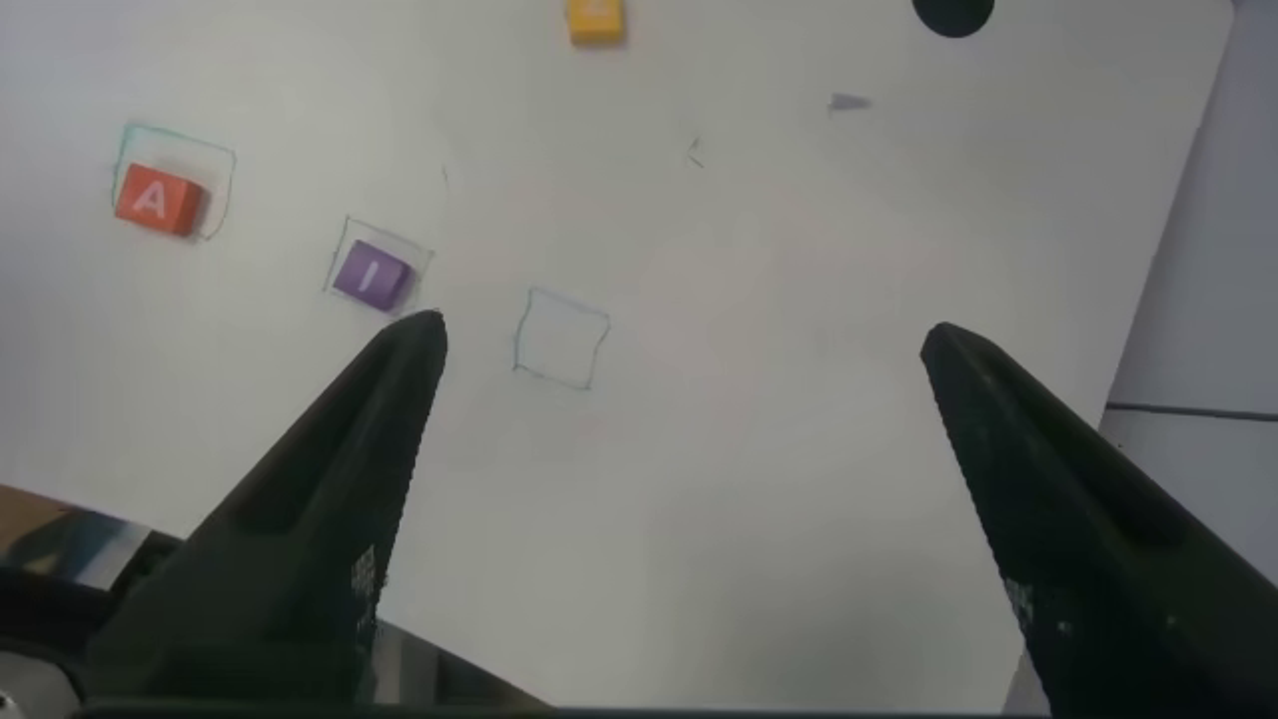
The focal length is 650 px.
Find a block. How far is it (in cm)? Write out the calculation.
Pixel: (162, 198)
Edge pixels: (150, 225), (168, 174)
Size in the image = sqrt((168 - 150)^2 + (225 - 174)^2) = 54 px
Physical size: about 2.8 cm
Distance = focal length * physical size / size in the image = 650 * 2.8 / 54 = 33.7 cm
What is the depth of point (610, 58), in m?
0.39
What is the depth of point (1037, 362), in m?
0.43
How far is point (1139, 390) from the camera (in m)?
0.44
